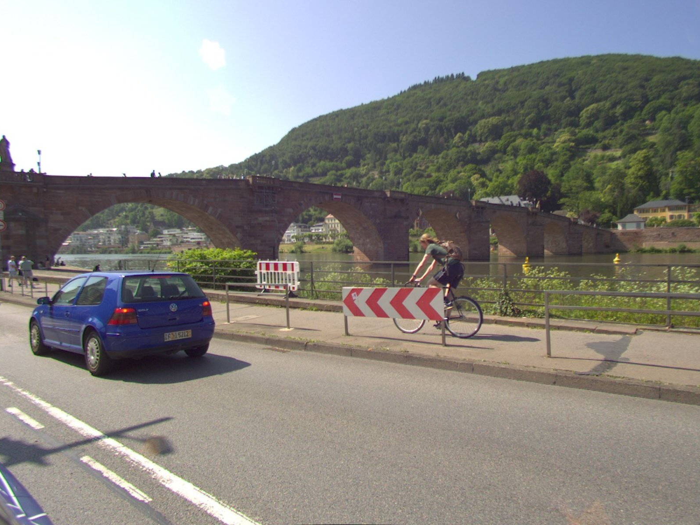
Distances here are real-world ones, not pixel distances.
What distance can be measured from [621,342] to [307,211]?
6123 centimetres

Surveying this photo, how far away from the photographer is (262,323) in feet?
33.6

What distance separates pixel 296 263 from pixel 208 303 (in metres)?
6.08

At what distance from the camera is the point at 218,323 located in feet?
21.3

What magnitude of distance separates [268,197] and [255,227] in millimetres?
4644

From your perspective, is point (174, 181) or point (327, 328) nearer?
point (327, 328)

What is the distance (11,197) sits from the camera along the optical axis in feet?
138

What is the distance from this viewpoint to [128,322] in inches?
223

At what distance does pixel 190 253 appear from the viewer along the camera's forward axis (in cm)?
2007

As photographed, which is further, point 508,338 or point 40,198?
point 40,198

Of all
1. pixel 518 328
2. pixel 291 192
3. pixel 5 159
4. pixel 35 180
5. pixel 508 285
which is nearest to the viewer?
pixel 518 328

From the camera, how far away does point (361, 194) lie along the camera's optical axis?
7404 centimetres

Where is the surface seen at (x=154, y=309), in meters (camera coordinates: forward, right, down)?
(5.73, -2.58, 0.60)

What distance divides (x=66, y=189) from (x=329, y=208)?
3968 centimetres

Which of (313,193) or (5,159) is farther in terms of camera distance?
(313,193)

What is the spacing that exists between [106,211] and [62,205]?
163 inches

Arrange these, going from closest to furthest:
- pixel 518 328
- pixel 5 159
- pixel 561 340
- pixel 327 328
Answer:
1. pixel 561 340
2. pixel 518 328
3. pixel 327 328
4. pixel 5 159

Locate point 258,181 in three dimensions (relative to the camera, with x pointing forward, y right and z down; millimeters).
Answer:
(59816, -12610, -10749)

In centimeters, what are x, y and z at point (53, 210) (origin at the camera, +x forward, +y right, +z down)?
(4455, -3040, -518)

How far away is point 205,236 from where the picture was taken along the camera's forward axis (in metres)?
63.3

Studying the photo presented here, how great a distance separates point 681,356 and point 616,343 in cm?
100

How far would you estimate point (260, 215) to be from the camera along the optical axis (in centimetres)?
5919

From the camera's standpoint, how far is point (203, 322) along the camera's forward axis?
20.5 ft
